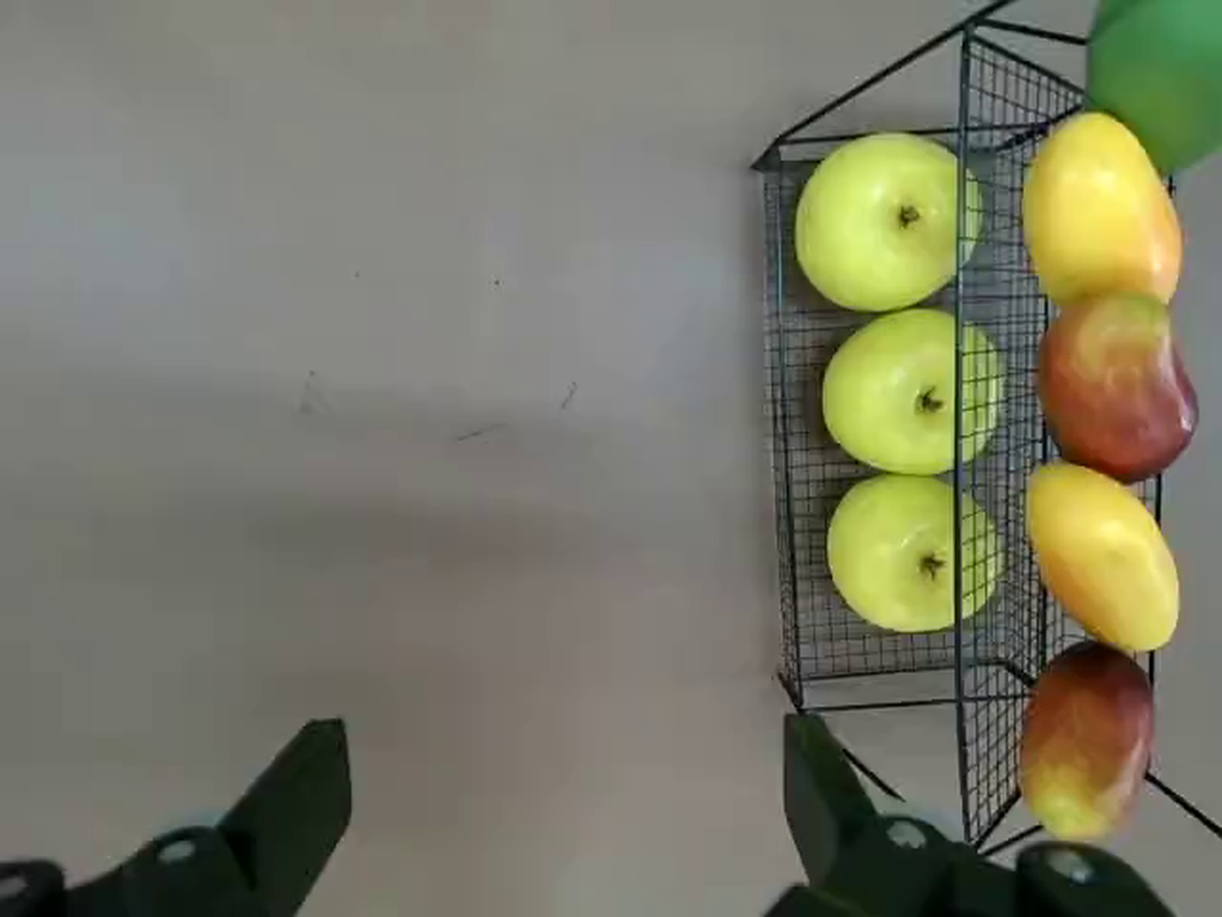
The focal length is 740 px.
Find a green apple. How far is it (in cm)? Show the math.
Pixel: (875, 234)
Edge pixels: (877, 134), (877, 310)
Size in pixels = 310 − 134 = 176 px
Actual size ≈ 10.5 cm
Distance = focal length × actual size / size in pixels = 740 × 10.5 / 176 = 44.1 cm
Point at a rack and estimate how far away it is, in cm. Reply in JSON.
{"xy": [1012, 100], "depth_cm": 51.7}
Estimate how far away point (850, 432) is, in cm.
48.2
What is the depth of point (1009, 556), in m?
0.56
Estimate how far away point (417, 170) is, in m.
0.53
